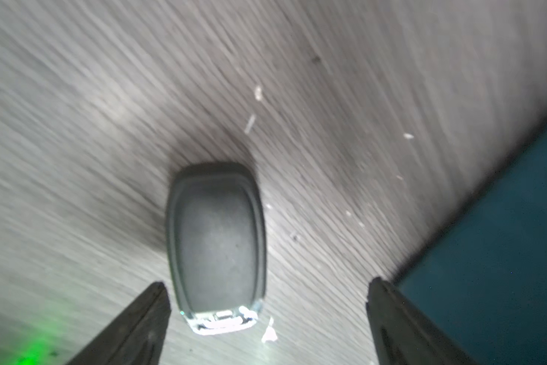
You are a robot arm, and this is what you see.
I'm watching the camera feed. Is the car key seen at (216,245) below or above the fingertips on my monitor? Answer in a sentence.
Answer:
In the image, the car key seen at (216,245) is above the fingertips.
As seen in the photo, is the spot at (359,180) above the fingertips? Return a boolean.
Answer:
True.
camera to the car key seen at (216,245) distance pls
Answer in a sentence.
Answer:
The car key seen at (216,245) lies at roughly 88 mm from the camera.
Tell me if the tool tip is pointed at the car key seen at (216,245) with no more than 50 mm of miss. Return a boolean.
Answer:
true
